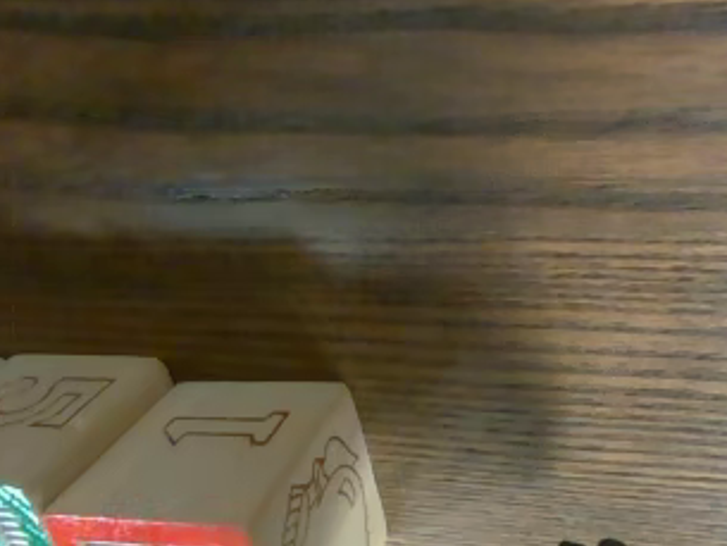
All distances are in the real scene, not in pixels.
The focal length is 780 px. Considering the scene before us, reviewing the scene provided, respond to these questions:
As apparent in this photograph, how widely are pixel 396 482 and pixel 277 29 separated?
0.07 metres

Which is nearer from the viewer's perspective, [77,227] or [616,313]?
[616,313]

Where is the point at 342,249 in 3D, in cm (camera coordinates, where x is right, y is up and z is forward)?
(-0.2, 0.3, 10.4)

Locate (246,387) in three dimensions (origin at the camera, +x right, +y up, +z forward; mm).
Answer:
(-17, -17, 117)

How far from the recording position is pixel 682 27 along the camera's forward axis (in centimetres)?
7.7

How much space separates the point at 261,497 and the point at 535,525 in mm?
43

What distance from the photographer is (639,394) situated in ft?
0.32

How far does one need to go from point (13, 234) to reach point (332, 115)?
57mm

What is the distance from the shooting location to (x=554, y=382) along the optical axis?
10.0cm

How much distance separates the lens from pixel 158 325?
12.1cm

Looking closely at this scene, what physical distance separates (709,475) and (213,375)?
7.4cm

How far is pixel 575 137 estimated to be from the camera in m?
0.09

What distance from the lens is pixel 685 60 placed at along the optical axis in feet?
0.26

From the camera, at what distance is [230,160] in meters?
0.10

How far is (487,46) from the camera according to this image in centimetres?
8.5

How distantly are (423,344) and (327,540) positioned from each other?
0.03m

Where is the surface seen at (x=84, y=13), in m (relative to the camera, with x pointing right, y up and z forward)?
(-0.034, 0.032, 0.103)

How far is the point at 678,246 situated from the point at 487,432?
3.8 cm

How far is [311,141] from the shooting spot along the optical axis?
0.10m

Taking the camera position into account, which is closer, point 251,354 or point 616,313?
point 616,313

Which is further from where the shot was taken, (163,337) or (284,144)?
(163,337)
